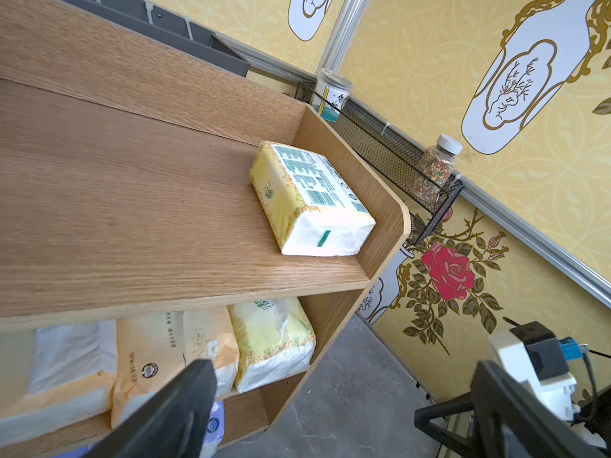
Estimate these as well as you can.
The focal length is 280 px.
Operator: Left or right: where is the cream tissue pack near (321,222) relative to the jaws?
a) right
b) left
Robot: b)
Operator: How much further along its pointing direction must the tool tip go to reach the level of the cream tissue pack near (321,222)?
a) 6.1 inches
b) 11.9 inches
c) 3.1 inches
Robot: a)
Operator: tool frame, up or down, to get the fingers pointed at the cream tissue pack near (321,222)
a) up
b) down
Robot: b)
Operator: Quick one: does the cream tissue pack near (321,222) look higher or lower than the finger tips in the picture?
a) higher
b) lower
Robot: a)
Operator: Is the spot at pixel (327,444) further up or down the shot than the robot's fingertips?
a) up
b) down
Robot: b)
